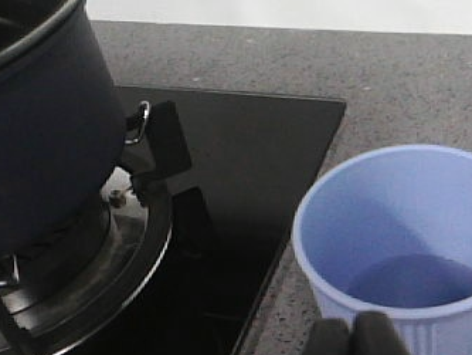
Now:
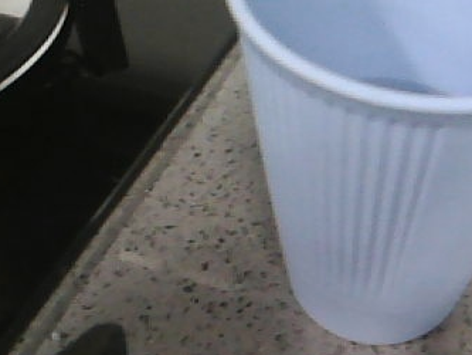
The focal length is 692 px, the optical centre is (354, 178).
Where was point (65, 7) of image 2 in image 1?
[171, 213]
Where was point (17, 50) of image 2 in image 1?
[144, 260]
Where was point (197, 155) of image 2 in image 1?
[282, 319]
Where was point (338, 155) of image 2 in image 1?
hidden
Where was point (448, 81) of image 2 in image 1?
[450, 253]
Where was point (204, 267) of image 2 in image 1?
out of view
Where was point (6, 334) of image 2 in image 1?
out of view
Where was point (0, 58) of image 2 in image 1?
[134, 268]
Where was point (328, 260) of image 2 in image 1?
out of view
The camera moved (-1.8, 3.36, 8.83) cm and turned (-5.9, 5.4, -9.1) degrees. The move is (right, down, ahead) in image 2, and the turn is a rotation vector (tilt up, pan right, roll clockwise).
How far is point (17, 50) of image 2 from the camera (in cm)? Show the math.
In image 1: (144, 260)
Lens distortion: small
With the camera's turn undone = (144, 260) rotated by (5.9, -5.4, 9.1) degrees = (67, 150)
Disparity in y = 150 - 50 = 100 px
Pixels from centre = 150 - 178 = -28 px
Depth = (focal length × move down - pixels from centre × move ahead) / disparity = (692 × 3.36 - (-28) × 8.83) / 100 = (2325.12 - (-247.24)) / 100 = 2572.36 / 100 = 25.7 cm
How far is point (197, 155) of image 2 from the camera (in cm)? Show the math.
In image 1: (282, 319)
Lens distortion: small
With the camera's turn undone = (282, 319) rotated by (5.9, -5.4, 9.1) degrees = (201, 230)
Disparity in y = 230 - 155 = 75 px
Pixels from centre = 230 - 178 = 52 px
Depth = (focal length × move down - pixels from centre × move ahead) / disparity = (692 × 3.36 - 52 × 8.83) / 75 = (2325.12 - 459.16) / 75 = 1865.96 / 75 = 24.9 cm
